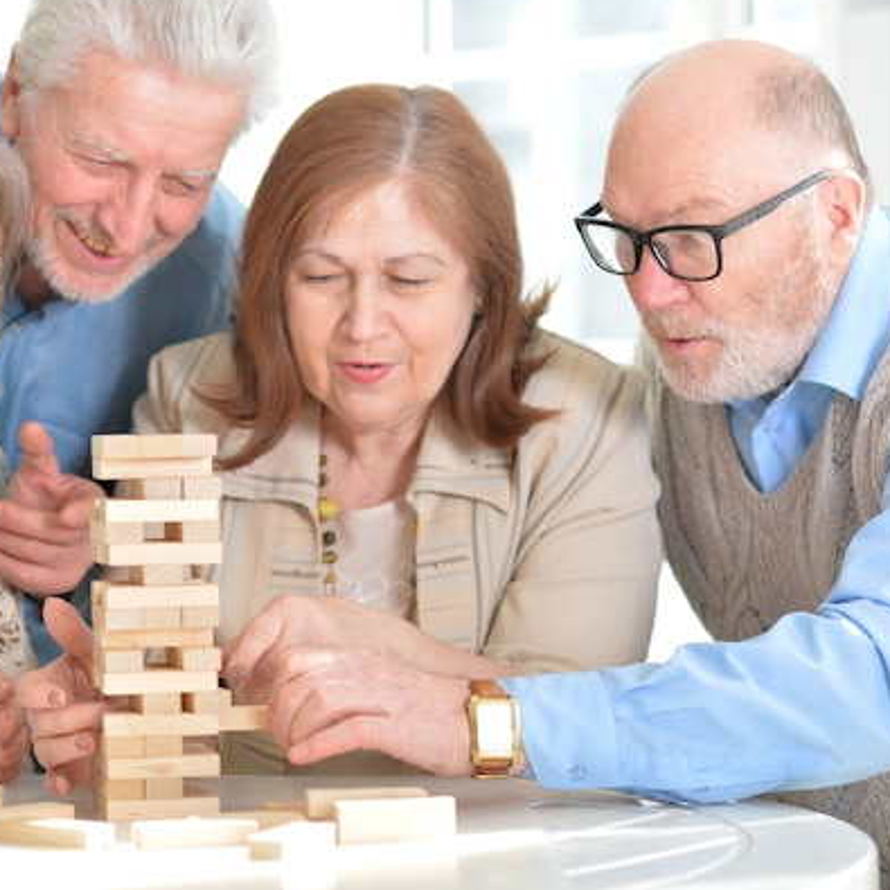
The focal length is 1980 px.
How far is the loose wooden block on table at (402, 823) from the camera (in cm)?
207.0
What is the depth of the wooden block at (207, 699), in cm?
217.6
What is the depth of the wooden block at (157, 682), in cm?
216.6
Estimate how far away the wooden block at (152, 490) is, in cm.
217.4
